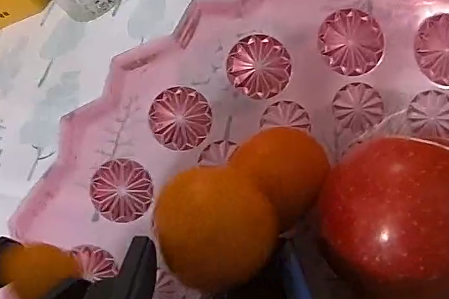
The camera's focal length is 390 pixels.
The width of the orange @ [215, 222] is 4 cm.
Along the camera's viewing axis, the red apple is 10 cm out.
